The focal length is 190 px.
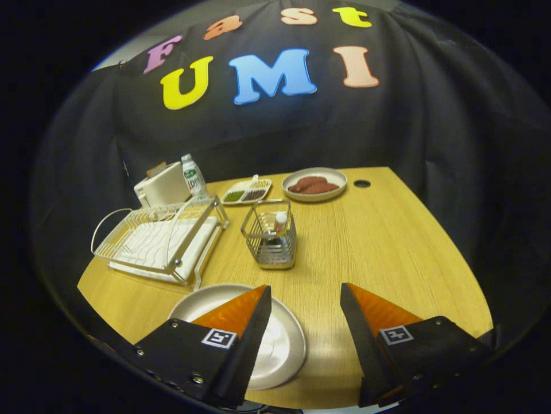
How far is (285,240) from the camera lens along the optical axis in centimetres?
29.8

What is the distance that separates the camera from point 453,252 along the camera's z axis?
0.719 ft

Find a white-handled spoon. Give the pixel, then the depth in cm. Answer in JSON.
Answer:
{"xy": [280, 221], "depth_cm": 27.6}

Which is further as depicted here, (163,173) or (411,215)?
(163,173)

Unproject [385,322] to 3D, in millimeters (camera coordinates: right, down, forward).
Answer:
(56, 72, 69)

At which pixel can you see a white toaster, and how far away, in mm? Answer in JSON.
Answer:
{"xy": [163, 185], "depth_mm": 554}

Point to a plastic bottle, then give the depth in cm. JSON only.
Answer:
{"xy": [194, 175], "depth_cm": 57.5}

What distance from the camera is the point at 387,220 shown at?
35.3cm

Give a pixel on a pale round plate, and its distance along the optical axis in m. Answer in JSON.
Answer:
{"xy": [284, 345], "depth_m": 0.186}

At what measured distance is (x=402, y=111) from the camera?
57.0cm

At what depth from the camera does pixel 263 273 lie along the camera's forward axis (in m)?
0.316

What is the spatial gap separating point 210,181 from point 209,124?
0.325 m

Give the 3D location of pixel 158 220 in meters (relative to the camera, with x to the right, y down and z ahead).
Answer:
(-0.416, 0.048, 0.570)

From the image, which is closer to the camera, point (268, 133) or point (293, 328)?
point (293, 328)

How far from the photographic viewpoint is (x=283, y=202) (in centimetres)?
33.3

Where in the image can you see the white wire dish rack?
(158,242)

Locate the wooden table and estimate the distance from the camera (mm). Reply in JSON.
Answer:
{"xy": [394, 247], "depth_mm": 286}

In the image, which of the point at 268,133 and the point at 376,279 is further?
the point at 268,133

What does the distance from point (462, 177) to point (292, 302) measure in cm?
77.1

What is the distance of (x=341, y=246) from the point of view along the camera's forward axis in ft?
1.077

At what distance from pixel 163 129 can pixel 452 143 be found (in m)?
1.286

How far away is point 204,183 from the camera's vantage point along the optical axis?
0.617 meters

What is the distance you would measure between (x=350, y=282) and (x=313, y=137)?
2.209 feet
